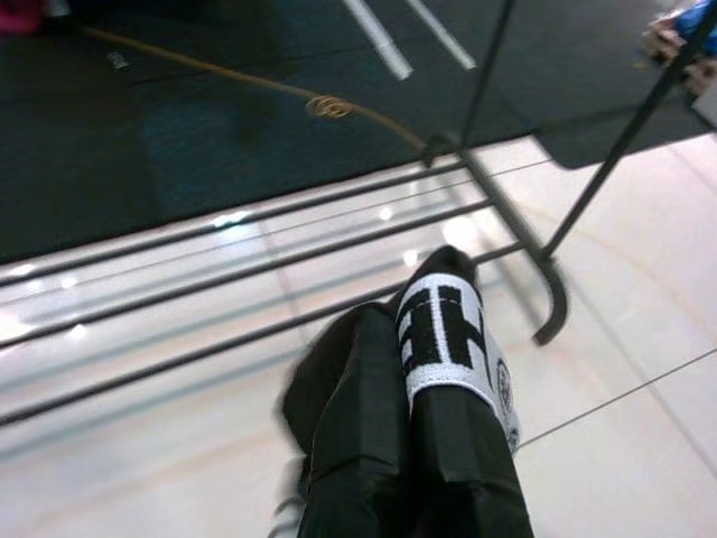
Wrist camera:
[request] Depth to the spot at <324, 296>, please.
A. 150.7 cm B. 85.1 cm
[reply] B
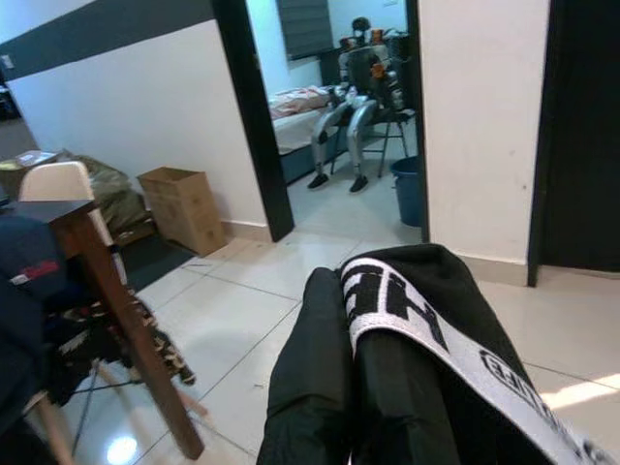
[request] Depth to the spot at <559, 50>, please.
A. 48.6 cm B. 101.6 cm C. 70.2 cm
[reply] B
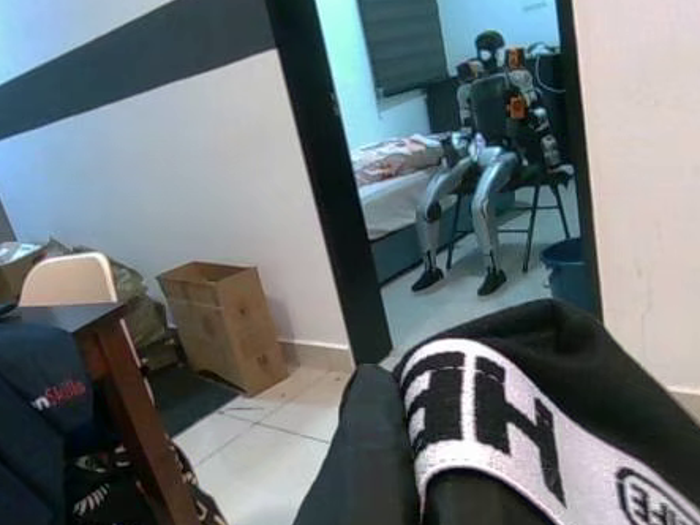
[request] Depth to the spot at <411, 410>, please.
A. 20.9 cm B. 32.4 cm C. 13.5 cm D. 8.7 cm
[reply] D
